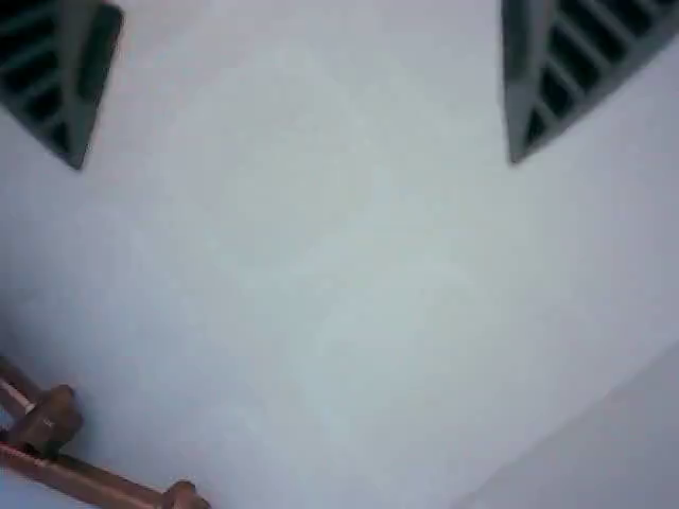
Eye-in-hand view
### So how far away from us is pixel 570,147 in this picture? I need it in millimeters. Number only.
274

